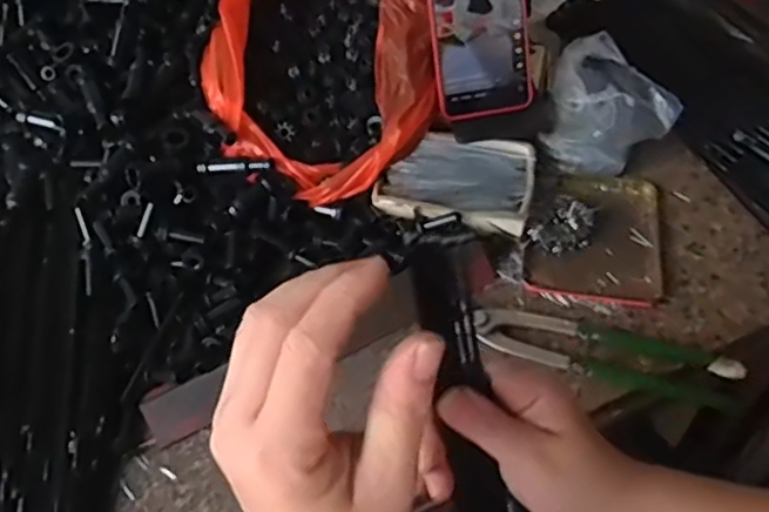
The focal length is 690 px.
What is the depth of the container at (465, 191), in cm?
58.5
